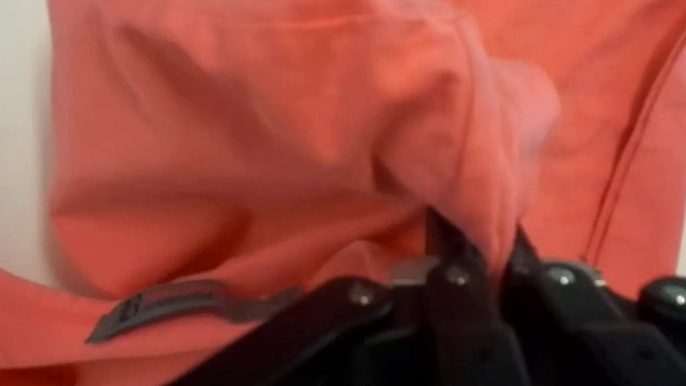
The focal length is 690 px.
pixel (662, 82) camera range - 32.7 cm.
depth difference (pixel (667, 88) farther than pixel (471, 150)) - 18.3 cm.
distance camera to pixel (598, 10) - 32.6 cm.
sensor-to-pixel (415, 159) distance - 15.3 cm.
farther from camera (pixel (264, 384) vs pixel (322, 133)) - Pixel (322, 133).
